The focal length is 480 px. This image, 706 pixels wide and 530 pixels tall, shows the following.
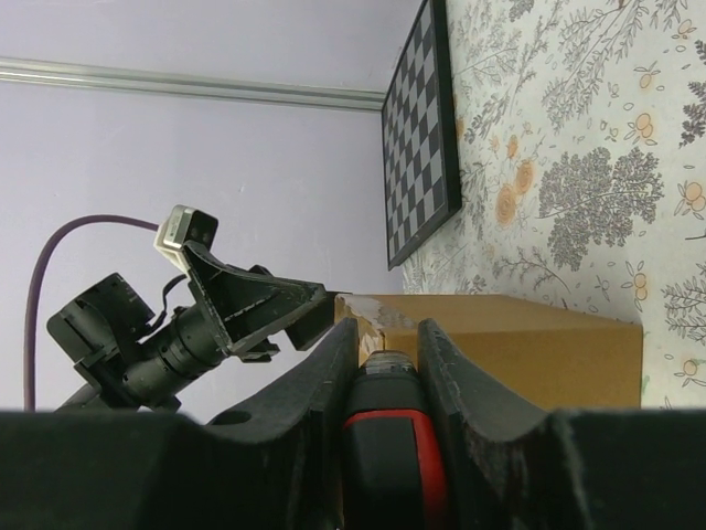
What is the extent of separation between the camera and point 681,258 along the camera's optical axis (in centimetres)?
24.6

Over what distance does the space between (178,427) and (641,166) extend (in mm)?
314

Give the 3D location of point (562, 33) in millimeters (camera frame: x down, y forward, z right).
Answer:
(-181, 360, 163)

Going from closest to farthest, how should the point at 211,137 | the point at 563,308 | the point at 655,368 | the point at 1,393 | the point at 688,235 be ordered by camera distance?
the point at 688,235 < the point at 655,368 < the point at 563,308 < the point at 1,393 < the point at 211,137

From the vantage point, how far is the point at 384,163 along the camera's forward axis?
2.870 ft

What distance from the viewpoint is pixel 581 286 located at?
1.091ft

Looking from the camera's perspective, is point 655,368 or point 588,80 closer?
point 655,368

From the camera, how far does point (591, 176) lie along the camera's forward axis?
32.3 centimetres

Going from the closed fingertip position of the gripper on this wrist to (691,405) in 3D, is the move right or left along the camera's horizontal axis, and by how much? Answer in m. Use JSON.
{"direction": "right", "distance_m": 0.169}

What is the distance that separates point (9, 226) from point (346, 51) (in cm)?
64.1

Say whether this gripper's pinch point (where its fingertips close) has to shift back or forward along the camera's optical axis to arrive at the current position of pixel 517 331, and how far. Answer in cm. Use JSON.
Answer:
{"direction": "forward", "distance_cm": 10.4}

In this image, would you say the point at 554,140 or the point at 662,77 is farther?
the point at 554,140

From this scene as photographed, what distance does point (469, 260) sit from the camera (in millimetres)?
533

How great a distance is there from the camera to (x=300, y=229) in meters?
0.91

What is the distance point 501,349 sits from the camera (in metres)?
0.25

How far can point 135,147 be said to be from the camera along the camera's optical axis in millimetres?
893

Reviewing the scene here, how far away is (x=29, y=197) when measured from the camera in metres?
0.85

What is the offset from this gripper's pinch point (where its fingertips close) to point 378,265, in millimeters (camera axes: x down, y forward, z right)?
(-19, 764, 40)

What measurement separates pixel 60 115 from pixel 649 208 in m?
0.96

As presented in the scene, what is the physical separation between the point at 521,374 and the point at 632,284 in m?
0.10

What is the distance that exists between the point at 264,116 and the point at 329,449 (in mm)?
928

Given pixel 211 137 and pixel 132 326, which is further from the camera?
pixel 211 137

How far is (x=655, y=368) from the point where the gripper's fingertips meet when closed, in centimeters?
20.4

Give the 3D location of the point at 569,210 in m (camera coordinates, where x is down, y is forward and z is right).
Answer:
(-0.041, 0.348, 0.164)

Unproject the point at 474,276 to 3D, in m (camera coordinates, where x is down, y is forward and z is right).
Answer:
(0.013, 0.519, 0.135)

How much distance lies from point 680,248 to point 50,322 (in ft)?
1.55

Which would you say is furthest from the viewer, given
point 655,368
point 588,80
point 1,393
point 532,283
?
point 1,393
